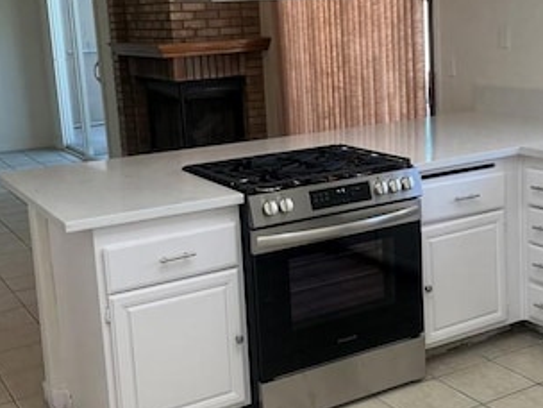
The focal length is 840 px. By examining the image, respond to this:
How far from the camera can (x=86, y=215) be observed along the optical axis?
2.68 meters

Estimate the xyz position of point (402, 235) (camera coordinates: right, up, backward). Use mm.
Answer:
(507, -120, -3206)

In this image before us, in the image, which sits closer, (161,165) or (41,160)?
(161,165)

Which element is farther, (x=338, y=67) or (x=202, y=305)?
(x=338, y=67)

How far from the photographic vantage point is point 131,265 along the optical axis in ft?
9.13

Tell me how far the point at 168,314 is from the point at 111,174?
724mm

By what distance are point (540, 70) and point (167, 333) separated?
8.04 ft

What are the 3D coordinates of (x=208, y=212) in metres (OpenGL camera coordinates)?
(-0.21, -0.03, -2.90)

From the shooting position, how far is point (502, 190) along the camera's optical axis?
354cm

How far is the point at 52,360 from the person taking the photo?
3351 millimetres

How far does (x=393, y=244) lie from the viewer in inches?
126

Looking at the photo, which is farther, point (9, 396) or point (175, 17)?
point (175, 17)

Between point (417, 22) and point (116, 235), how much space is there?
270 cm

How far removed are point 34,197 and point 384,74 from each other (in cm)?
269

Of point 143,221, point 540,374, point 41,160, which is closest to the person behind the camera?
point 143,221

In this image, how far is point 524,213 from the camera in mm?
3593

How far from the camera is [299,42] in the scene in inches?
223

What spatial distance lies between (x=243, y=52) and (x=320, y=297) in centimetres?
328

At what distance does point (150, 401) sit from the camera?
2902 mm

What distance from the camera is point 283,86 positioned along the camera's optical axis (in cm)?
584

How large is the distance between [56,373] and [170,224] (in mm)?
925

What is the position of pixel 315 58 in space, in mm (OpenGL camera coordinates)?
(295, 979, -5580)

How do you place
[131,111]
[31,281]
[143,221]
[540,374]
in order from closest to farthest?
1. [143,221]
2. [540,374]
3. [31,281]
4. [131,111]
